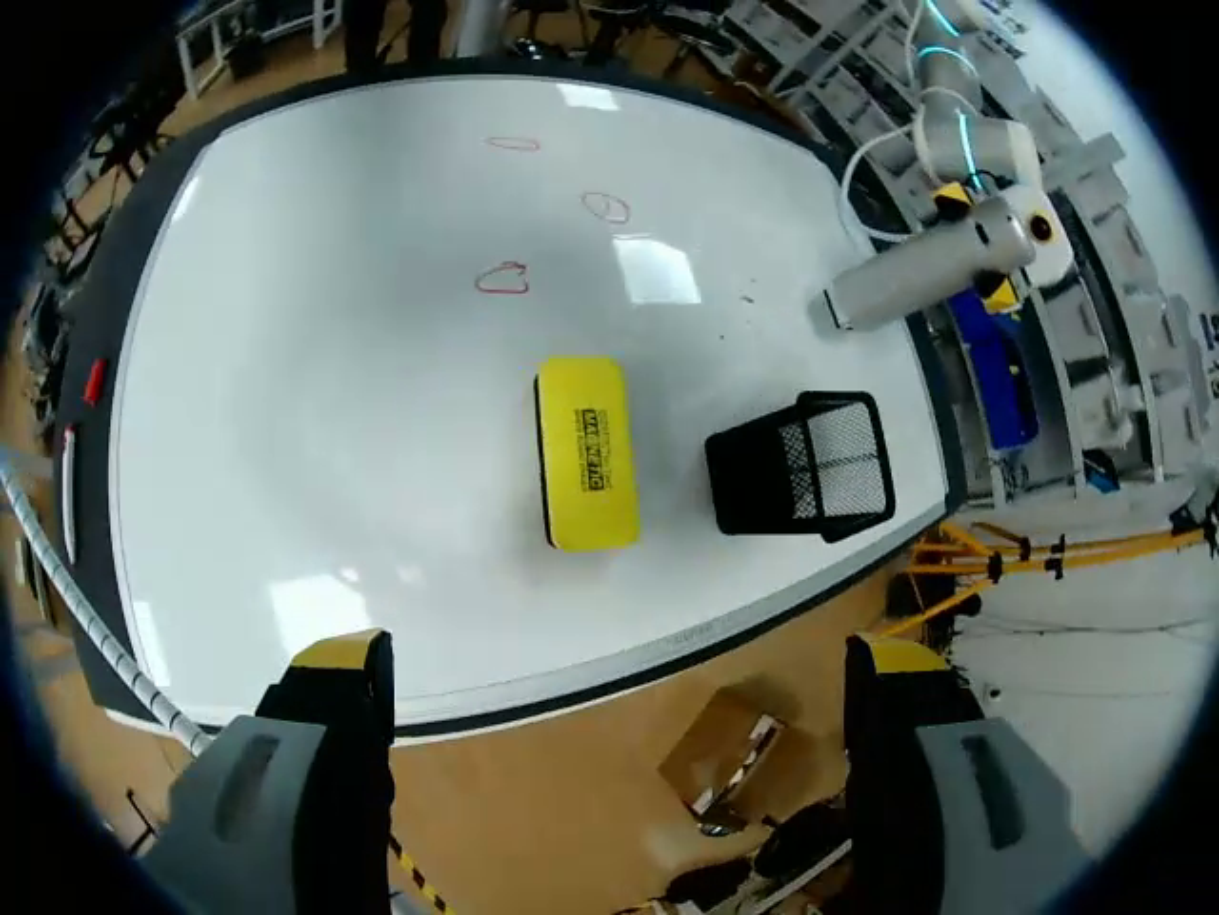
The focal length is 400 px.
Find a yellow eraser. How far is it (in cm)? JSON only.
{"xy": [591, 500], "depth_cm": 21.6}
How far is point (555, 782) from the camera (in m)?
0.885
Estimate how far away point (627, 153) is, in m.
0.306
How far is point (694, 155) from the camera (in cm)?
33.9
